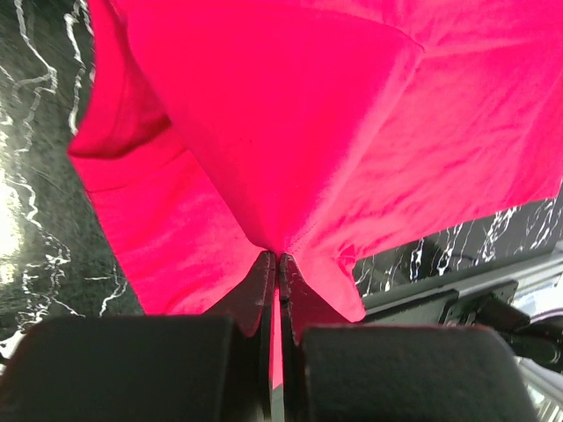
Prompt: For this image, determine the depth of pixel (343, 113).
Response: 18 cm

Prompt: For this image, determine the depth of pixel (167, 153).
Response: 23 cm

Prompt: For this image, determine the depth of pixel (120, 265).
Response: 24 cm

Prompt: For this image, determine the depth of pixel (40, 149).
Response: 20 cm

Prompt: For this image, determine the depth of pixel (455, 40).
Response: 32 cm

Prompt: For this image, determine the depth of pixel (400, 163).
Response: 35 cm

